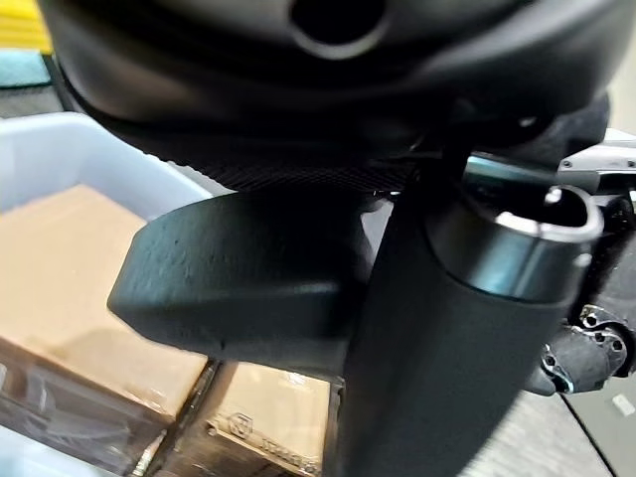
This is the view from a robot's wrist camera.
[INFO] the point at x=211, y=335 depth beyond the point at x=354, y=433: 22 mm
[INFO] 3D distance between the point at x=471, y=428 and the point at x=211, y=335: 78 mm
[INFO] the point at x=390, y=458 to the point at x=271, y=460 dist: 341 mm
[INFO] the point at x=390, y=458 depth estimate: 75 mm
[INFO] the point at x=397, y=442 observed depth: 71 mm
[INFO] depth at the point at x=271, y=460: 348 mm
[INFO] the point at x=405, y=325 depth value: 60 mm
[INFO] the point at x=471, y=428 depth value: 65 mm
